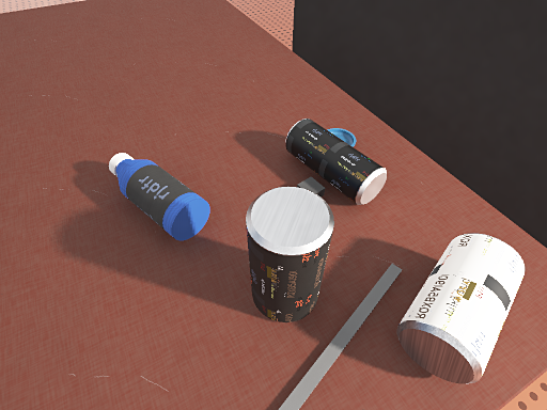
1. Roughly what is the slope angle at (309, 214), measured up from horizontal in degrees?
0
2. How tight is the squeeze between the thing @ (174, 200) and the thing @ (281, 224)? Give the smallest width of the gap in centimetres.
9.0
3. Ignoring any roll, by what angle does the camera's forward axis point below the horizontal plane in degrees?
48
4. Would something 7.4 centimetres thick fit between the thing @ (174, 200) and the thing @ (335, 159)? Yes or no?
yes
